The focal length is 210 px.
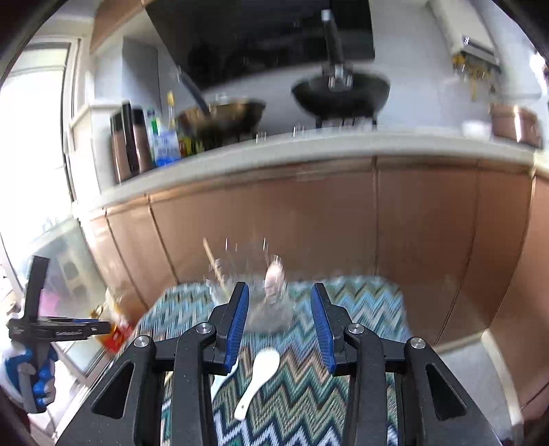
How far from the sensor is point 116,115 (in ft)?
1.515

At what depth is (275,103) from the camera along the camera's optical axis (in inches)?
33.70

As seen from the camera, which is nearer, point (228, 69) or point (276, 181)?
point (276, 181)

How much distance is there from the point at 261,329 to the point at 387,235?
13.30 inches

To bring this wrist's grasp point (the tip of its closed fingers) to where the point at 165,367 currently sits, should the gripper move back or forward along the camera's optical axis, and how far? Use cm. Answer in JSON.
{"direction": "back", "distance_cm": 7.0}

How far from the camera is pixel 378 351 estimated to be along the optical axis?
0.059 m

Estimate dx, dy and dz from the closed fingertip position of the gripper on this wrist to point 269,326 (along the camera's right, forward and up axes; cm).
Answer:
(-2.0, 24.2, -13.7)

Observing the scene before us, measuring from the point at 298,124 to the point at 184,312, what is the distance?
0.880 m

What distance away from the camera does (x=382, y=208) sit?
1.356 ft

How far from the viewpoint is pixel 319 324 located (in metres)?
0.085

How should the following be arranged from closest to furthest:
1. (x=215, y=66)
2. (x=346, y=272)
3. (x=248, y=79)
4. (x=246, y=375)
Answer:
(x=246, y=375) < (x=346, y=272) < (x=215, y=66) < (x=248, y=79)

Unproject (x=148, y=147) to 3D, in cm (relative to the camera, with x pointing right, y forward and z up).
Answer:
(-45.2, 58.0, 29.8)

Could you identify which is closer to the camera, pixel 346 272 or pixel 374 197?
pixel 374 197

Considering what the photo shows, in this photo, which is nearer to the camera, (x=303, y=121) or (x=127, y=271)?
(x=127, y=271)

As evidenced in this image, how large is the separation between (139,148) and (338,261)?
2.258 feet

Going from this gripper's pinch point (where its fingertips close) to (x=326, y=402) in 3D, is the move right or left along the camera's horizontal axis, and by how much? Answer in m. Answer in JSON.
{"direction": "right", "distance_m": 0.067}

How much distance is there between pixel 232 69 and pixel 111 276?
3.547 ft

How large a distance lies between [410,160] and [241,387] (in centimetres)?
52.8

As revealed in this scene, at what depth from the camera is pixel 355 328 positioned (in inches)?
2.88

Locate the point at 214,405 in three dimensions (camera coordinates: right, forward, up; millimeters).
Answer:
(-105, 244, -275)

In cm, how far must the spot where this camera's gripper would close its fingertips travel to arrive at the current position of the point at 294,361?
26.0

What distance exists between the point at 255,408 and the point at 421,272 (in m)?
0.491

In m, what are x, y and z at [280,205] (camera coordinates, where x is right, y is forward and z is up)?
(0.002, 0.448, 0.060)

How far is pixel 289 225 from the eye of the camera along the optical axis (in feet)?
1.528

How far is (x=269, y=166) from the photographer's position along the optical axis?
0.414 metres

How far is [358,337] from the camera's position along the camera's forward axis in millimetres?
68

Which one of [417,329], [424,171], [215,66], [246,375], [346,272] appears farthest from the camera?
[215,66]
